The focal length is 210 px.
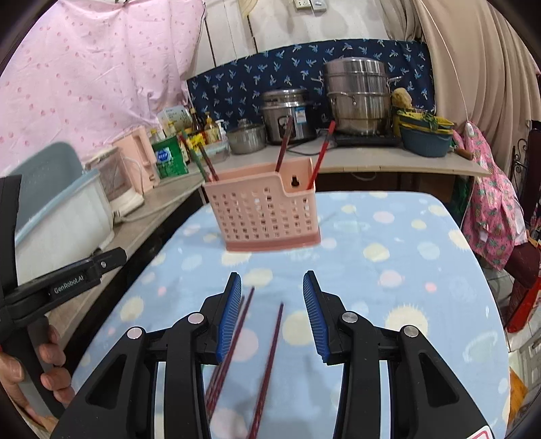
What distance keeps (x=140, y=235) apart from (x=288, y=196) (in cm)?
35.0

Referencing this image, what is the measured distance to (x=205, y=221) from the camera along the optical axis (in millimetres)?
531

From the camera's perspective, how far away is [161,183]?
71.1 centimetres

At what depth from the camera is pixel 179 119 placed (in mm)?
1031

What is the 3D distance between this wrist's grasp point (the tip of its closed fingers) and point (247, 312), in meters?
0.178

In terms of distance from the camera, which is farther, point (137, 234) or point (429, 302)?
point (137, 234)

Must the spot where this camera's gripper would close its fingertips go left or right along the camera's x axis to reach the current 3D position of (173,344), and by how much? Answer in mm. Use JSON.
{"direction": "left", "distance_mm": 35}

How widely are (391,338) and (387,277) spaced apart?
0.246 meters

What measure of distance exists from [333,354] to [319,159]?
31.9 centimetres

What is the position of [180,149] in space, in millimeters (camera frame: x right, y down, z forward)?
(-381, -321, 770)

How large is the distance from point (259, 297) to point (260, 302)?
1.0cm

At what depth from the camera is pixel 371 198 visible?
0.466 m

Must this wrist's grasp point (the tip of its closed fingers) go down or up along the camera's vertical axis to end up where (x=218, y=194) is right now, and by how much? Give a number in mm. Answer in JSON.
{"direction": "up", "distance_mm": 91}

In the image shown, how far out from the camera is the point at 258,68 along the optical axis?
906 mm

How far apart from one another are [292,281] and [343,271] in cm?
8.0

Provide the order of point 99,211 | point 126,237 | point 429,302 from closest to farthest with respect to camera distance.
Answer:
point 429,302, point 99,211, point 126,237

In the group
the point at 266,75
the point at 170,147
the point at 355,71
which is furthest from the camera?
the point at 266,75

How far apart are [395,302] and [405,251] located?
0.109 m

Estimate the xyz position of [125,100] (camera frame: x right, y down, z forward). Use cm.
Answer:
(-65.1, -56.4, 62.9)

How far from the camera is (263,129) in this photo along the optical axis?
876 millimetres

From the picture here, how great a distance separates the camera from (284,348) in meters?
0.227

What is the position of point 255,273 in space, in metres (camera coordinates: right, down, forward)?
(-0.028, 0.077, 0.345)

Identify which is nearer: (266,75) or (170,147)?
(170,147)

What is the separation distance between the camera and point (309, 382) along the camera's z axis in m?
0.184

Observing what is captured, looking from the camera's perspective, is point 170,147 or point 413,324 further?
point 170,147

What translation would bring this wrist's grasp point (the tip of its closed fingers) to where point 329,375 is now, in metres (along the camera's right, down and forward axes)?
(0.063, 0.129, 0.056)

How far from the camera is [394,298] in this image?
24.1cm
